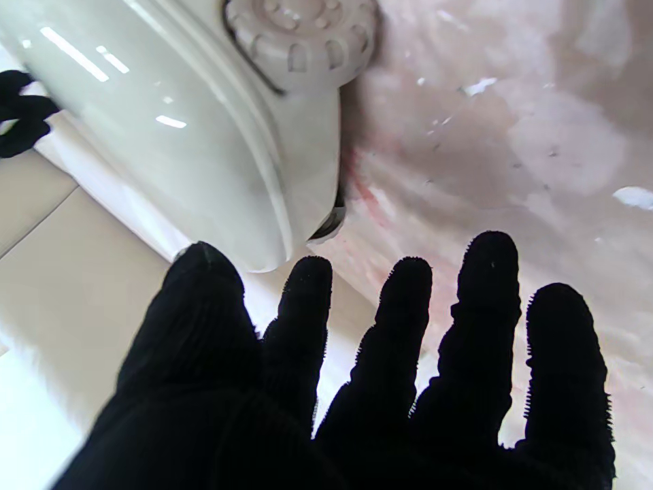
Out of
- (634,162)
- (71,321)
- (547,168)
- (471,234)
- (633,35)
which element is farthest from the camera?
(71,321)

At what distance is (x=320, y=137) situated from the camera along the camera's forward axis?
0.183 metres

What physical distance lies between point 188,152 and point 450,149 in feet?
0.386

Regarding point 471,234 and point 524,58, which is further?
point 471,234

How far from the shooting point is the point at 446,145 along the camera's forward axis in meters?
0.176

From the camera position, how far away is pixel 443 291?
11.04 inches

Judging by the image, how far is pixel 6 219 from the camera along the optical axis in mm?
621

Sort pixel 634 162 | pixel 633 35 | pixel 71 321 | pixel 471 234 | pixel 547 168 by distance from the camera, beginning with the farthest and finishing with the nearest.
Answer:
pixel 71 321, pixel 471 234, pixel 547 168, pixel 634 162, pixel 633 35

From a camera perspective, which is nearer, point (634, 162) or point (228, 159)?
point (634, 162)

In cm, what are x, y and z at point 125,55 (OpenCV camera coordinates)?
(-7.2, -6.7, 13.2)

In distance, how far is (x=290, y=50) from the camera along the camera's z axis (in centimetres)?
13.5

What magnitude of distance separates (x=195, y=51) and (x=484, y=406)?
0.142 metres

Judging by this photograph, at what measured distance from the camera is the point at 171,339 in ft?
0.217

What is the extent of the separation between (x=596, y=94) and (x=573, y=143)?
0.064ft

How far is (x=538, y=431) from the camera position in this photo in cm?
9.5

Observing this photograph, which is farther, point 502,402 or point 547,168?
point 547,168

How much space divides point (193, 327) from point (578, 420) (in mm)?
96

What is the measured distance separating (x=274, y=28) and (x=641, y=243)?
15.8cm

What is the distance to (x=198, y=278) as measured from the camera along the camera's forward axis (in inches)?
3.01

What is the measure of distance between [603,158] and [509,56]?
47 mm

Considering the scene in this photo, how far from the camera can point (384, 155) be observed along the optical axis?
218 millimetres

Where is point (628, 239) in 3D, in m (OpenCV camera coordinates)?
(0.115, -0.002, 0.141)

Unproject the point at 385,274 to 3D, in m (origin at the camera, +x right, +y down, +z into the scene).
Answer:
(0.054, 0.027, 0.339)
